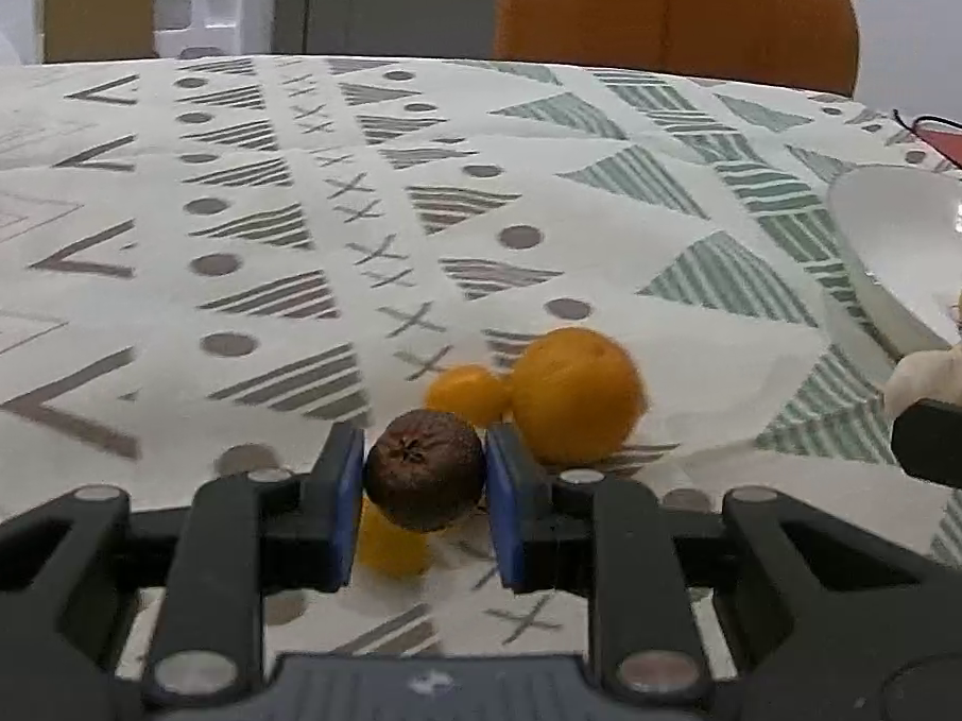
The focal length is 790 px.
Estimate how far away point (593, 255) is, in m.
0.33
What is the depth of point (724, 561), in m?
0.09
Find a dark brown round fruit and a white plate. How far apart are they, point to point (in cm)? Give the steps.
Dark brown round fruit: at (423, 482), depth ≈ 13.2 cm
White plate: at (917, 233), depth ≈ 36.8 cm
Difference in the image plane ≈ 26.8 cm
Depth difference = 36.8 - 13.2 = 23.6 cm
Straight-line distance = sqrt(difference in the image plane^2 + depth difference^2) = sqrt(26.8^2 + 23.6^2) = 35.7 cm
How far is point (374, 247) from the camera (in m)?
0.32
